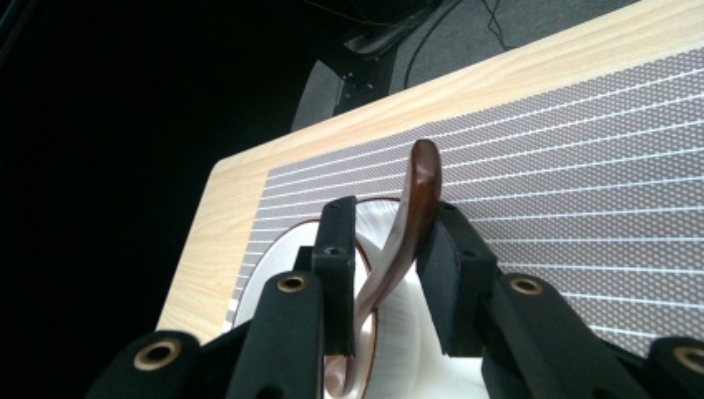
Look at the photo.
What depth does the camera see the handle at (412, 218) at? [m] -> It's 0.085 m away.
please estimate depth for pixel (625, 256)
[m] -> Somewhere near 0.153 m.
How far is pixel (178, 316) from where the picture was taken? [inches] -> Somewhere near 18.4 in.
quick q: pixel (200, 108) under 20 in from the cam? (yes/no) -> No.
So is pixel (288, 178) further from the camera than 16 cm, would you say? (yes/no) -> Yes.
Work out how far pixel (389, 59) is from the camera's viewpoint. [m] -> That's 1.463 m.
